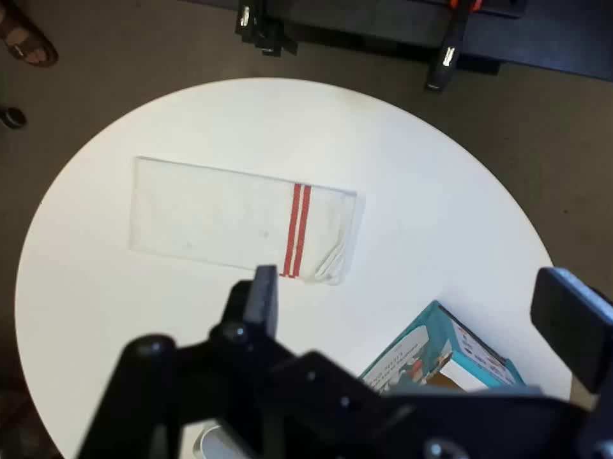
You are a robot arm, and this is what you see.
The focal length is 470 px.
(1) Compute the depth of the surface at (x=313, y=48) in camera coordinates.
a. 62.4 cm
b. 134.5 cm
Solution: b
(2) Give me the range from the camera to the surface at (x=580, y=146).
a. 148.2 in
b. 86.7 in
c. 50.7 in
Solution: c
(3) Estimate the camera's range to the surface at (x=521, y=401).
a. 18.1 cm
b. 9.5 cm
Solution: b
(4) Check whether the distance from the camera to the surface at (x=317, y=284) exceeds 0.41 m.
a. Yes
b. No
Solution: a
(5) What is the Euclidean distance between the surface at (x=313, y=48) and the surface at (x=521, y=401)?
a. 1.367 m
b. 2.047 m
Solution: a
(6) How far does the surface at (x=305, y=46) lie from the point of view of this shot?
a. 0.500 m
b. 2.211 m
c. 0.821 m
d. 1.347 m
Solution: d
